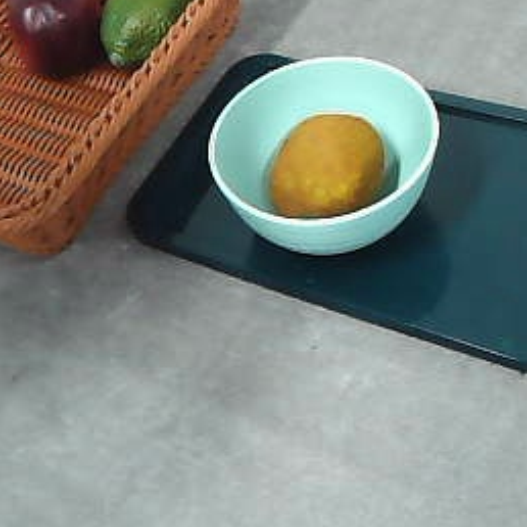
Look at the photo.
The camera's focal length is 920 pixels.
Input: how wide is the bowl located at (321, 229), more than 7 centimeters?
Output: Yes
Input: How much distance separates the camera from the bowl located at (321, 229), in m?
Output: About 0.44 meters
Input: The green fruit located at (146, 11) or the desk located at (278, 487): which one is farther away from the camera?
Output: The green fruit
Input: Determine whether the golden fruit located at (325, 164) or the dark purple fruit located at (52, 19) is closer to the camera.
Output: The golden fruit
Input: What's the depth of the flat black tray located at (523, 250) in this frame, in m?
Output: About 0.48 meters
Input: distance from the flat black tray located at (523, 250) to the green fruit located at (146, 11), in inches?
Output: About 11 inches
